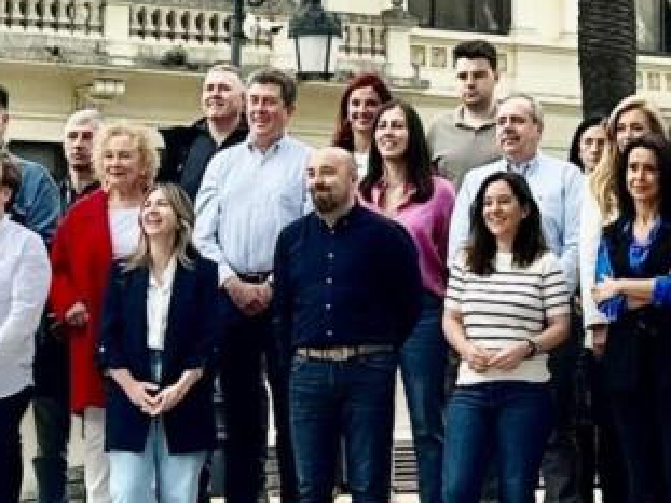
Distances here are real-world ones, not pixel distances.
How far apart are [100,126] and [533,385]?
3.29 meters

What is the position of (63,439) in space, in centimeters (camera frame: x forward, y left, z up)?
(1260, 147, -102)

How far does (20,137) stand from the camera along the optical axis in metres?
29.1

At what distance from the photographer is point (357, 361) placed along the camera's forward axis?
10.6 metres

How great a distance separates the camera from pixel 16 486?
11508mm

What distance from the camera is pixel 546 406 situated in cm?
1031

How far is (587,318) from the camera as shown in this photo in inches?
401

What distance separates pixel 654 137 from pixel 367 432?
6.49ft

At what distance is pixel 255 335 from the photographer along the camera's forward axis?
37.9 ft

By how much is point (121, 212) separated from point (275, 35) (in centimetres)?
1900

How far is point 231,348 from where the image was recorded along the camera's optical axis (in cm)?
1151

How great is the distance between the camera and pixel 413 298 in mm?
10666

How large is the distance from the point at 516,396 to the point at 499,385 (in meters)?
0.09

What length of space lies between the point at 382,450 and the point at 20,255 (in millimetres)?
2004

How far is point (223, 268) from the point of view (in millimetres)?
11332

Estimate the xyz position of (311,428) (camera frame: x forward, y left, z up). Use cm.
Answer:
(1070, 11, -83)

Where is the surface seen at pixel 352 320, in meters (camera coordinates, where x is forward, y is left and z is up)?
(10.53, -0.08, -0.32)
